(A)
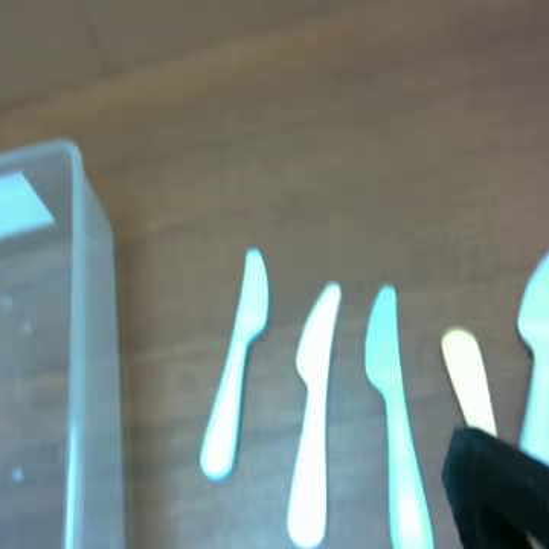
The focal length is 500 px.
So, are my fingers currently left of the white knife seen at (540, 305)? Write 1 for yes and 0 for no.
1

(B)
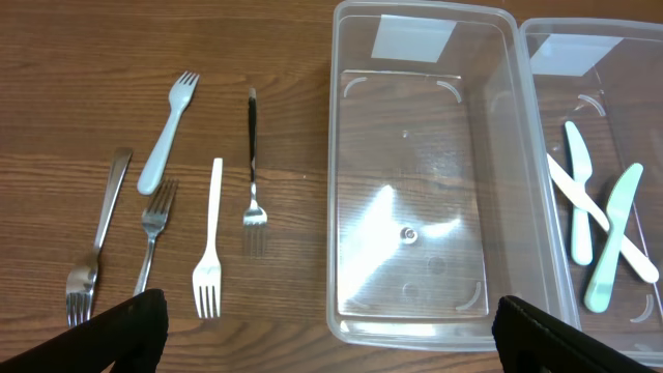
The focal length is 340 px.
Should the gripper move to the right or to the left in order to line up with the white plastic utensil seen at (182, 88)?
left

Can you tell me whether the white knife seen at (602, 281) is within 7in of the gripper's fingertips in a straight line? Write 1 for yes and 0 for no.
0

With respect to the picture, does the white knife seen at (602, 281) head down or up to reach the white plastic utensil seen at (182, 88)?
up

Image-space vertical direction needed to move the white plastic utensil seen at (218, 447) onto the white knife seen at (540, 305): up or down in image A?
up

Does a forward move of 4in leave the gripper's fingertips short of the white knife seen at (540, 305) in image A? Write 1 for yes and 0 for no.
1

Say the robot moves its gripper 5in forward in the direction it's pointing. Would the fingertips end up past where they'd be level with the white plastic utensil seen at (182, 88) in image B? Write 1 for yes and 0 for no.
0

